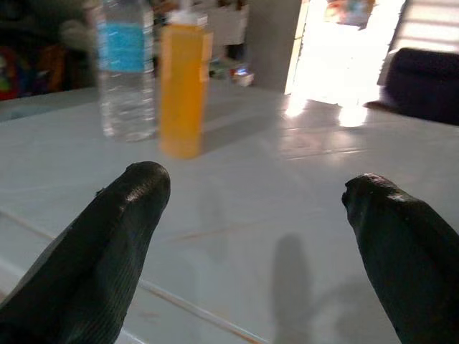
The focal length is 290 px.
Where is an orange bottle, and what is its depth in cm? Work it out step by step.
Pixel: (185, 41)
Edge pixels: (160, 82), (206, 85)
Apparent size = √((206 - 160)² + (85 - 82)²) = 46 px
Real size ≈ 5.3 cm
Depth = focal length × real size / apparent size = 290 × 5.3 / 46 = 33.4 cm
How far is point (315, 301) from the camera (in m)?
0.18
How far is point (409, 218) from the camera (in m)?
0.07
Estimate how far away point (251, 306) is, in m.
0.18
